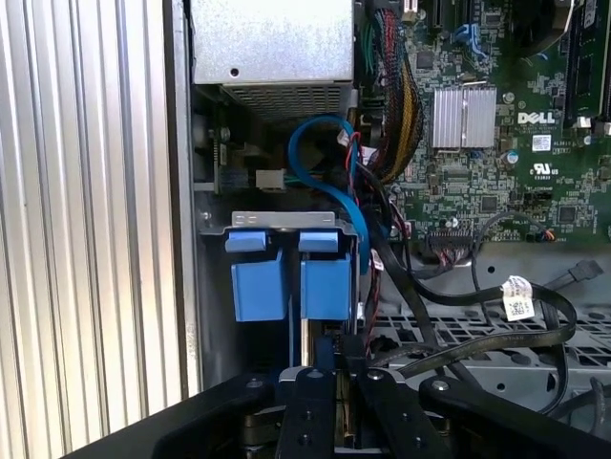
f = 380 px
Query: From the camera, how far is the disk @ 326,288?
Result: approx. 16.2cm
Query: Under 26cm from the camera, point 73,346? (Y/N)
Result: N
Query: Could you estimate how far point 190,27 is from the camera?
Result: approx. 14.5cm
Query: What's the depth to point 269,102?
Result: approx. 17.4cm
